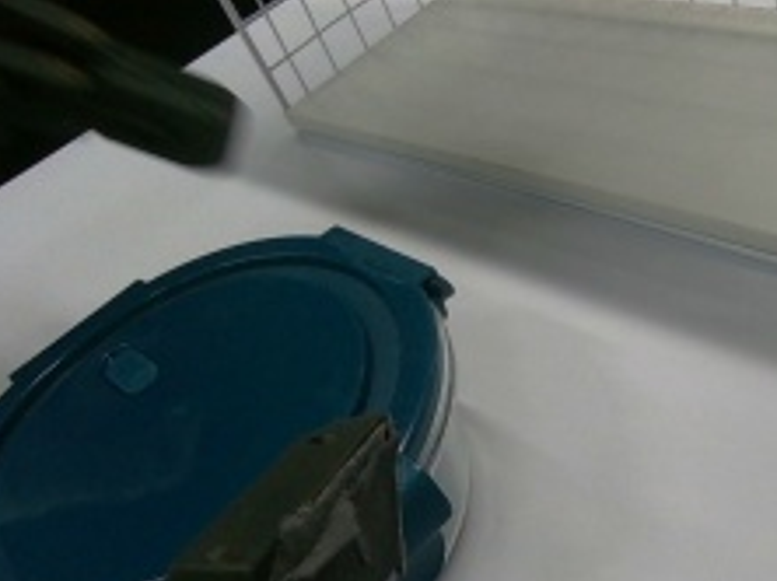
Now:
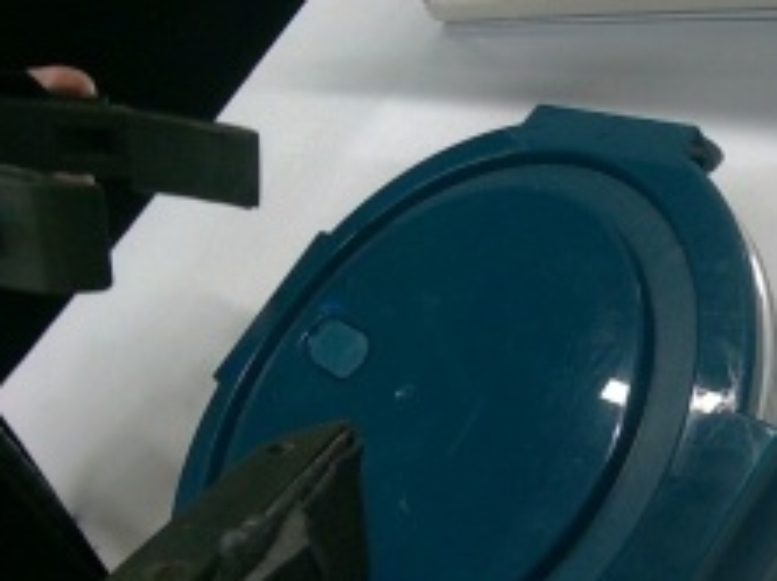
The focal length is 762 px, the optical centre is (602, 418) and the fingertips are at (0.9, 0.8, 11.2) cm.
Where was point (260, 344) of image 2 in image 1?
[61, 357]
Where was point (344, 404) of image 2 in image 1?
[125, 414]
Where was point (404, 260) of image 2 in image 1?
[203, 315]
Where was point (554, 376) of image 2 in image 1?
[293, 415]
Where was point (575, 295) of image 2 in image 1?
[322, 364]
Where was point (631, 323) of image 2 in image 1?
[353, 389]
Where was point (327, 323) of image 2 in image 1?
[126, 350]
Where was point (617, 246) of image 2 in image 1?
[360, 337]
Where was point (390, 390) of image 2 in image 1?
[166, 408]
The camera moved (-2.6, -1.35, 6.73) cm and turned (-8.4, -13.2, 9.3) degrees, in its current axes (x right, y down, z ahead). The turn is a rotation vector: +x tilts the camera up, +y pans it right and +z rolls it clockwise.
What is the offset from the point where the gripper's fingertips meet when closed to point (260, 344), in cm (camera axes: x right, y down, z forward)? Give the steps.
Match in image 1: (61, 357)
Lens distortion: small
With the camera's turn undone = (61, 357) rotated by (8.4, 13.2, -9.3) degrees = (275, 323)
Disparity in y = 323 - 344 = -21 px
Pixels from centre = 323 - 418 = -95 px
Depth = (focal length × move down - pixels from centre × move ahead) / disparity = (762 × (-1.35) - (-95) × 6.73) / (-21) = (-1028.7 - (-639.35)) / (-21) = -389.35 / (-21) = 18.5 cm
Right of the camera = (x - centre x) × depth / focal length = (260 - 602) × 18.5 / 762 = -8.3 cm
Down from the camera = (y - centre y) × depth / focal length = (344 - 418) × 18.5 / 762 = -1.8 cm
From the fingertips = (right, down, depth) - fingertips = (-8.3, -1.8, 18.5) - (0.9, 0.8, 11.2) = (-9.2, -2.6, 7.3) cm
Between the fingers? no
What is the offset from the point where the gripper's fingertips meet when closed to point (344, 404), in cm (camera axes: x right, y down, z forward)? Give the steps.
Match in image 1: (125, 414)
Lens distortion: small
With the camera's turn undone = (125, 414) rotated by (8.4, 13.2, -9.3) degrees = (336, 364)
Disparity in y = 364 - 404 = -40 px
Pixels from centre = 364 - 418 = -54 px
Depth = (focal length × move down - pixels from centre × move ahead) / disparity = (762 × (-1.35) - (-54) × 6.73) / (-40) = (-1028.7 - (-363.42)) / (-40) = -665.28 / (-40) = 16.6 cm
Right of the camera = (x - centre x) × depth / focal length = (344 - 602) × 16.6 / 762 = -5.6 cm
Down from the camera = (y - centre y) × depth / focal length = (404 - 418) × 16.6 / 762 = -0.3 cm
From the fingertips = (right, down, depth) - fingertips = (-5.6, -0.3, 16.6) - (0.9, 0.8, 11.2) = (-6.5, -1.1, 5.4) cm
Between the fingers? no
